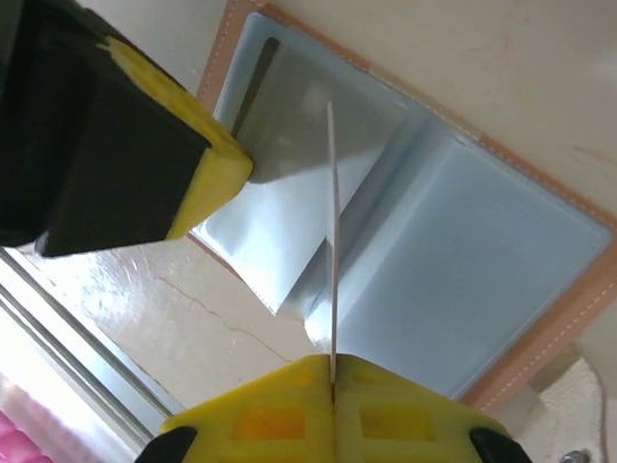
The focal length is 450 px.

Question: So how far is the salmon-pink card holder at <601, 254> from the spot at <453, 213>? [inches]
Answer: Approximately 1.7 inches.

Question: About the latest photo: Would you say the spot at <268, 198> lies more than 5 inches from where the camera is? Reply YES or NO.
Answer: YES.

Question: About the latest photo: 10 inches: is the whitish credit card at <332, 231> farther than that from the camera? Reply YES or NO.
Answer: NO.

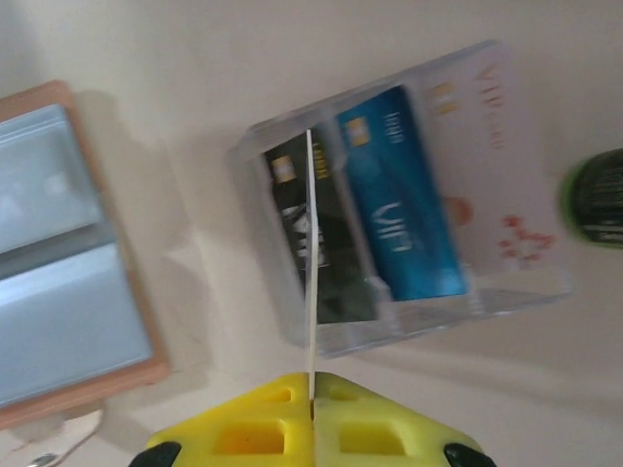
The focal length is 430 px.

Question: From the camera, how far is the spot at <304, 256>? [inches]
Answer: Approximately 7.8 inches.

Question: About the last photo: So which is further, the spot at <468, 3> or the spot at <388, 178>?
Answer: The spot at <468, 3>.

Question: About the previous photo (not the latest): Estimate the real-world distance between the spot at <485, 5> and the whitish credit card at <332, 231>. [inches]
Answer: Approximately 3.3 inches.

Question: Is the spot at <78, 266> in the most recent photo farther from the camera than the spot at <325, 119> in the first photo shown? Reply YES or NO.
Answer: YES.

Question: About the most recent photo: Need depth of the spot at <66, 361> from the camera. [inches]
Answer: Approximately 8.3 inches.

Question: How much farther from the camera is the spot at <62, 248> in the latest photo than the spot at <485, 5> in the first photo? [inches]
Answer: 3.3 inches.

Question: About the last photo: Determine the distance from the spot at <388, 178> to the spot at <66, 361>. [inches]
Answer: Approximately 7.2 inches.

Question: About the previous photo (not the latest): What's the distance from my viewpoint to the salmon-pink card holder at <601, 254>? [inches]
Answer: Approximately 4.8 inches.

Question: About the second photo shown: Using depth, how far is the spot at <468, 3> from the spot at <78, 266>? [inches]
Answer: Approximately 9.3 inches.

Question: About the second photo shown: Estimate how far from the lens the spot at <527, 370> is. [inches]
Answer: Approximately 9.0 inches.

